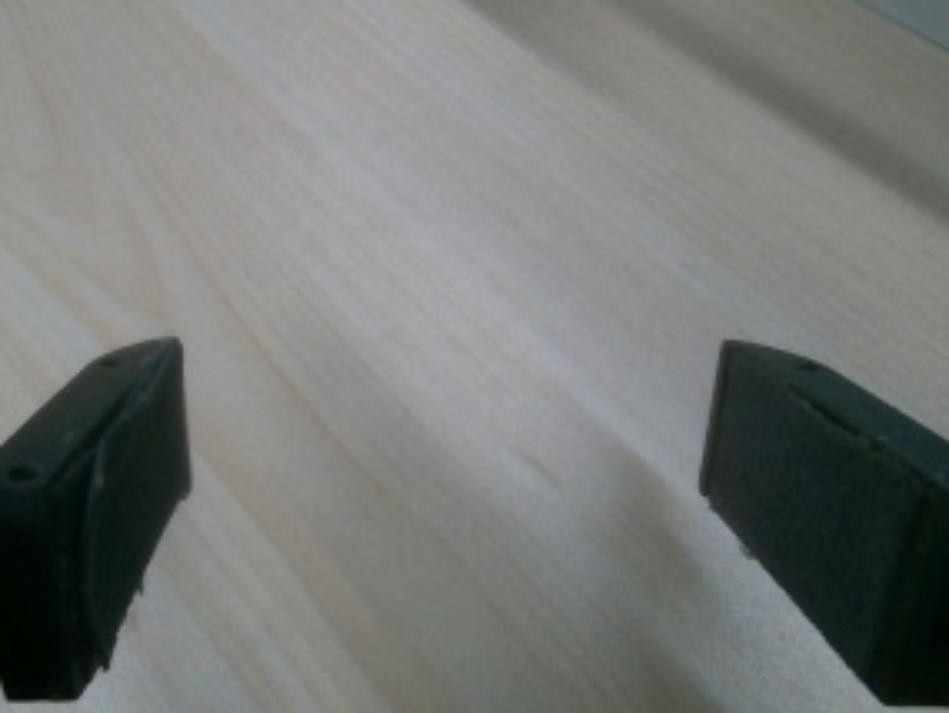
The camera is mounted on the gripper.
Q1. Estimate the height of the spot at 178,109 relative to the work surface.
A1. 0.0 inches.

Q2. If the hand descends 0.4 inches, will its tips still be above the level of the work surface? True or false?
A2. True.

